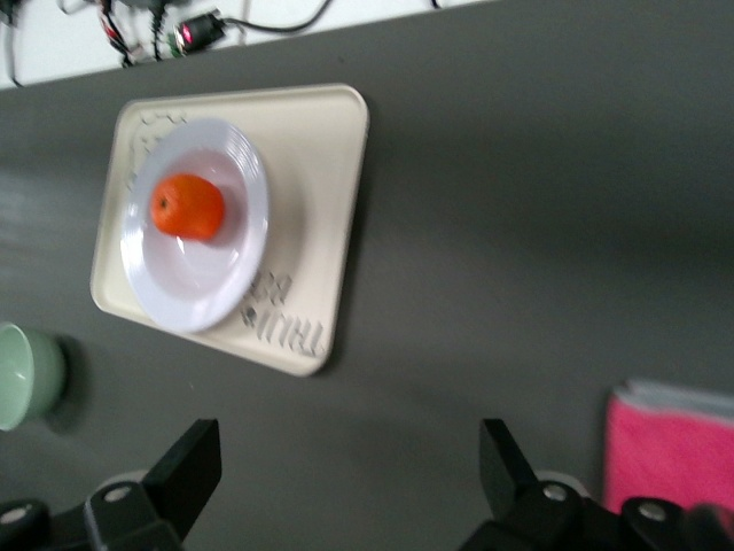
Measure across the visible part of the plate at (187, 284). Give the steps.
Real size ≈ 23.6 cm
Edges: (177, 330), (213, 119)
Size in pixels = √((213 − 177)² + (330 − 119)²) = 214 px
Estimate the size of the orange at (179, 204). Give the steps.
Real size ≈ 7.1 cm
Edges: (151, 197), (223, 215)
Size in pixels = √((223 − 151)² + (215 − 197)²) = 74 px
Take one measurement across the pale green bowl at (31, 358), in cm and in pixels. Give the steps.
Real size ≈ 11.3 cm
Edges: (32, 330), (32, 418)
Size in pixels = 418 − 330 = 88 px
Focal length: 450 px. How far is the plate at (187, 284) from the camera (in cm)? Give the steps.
Depth = focal length × real size / size in pixels = 450 × 23.6 / 214 = 49.6 cm
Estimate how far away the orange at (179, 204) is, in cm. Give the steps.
Depth = focal length × real size / size in pixels = 450 × 7.1 / 74 = 43.2 cm
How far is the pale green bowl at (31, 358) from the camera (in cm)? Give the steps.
Depth = focal length × real size / size in pixels = 450 × 11.3 / 88 = 57.8 cm
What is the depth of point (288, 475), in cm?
41.1
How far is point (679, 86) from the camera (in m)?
0.288
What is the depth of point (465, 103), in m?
0.358
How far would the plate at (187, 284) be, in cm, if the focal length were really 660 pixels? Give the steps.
Depth = focal length × real size / size in pixels = 660 × 23.6 / 214 = 72.8 cm
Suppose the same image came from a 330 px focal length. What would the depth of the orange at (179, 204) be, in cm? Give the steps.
Depth = focal length × real size / size in pixels = 330 × 7.1 / 74 = 31.7 cm
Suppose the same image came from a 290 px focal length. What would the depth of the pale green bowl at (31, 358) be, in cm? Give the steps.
Depth = focal length × real size / size in pixels = 290 × 11.3 / 88 = 37.2 cm
